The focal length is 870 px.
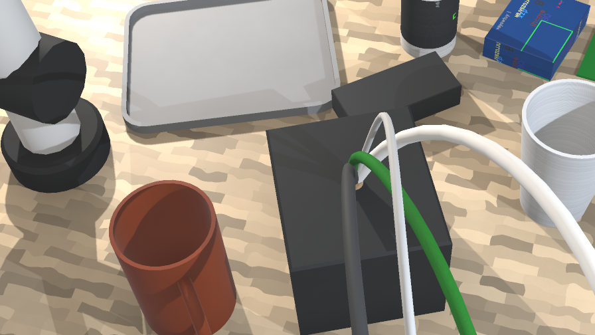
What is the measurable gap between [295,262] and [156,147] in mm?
254

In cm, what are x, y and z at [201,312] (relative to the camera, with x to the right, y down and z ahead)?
(-6.5, 9.9, 59.5)

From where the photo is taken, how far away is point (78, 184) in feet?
2.535

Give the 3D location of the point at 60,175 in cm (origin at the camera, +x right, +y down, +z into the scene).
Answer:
(-20.5, 0.7, 75.4)

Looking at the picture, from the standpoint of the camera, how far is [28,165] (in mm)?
753

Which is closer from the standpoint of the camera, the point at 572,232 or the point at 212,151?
the point at 572,232

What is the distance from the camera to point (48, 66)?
68.2 centimetres

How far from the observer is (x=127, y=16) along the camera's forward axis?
0.893 metres

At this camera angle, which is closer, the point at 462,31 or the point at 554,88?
the point at 554,88

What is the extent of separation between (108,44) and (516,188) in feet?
1.408

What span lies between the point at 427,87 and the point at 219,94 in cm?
19.6

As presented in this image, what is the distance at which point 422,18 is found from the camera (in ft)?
2.618

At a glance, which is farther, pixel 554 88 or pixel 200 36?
pixel 200 36

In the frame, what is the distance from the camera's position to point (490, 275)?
2.275ft

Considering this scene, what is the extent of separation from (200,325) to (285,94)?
0.292m

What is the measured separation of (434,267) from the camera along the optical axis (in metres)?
0.405

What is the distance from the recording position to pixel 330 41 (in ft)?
2.785
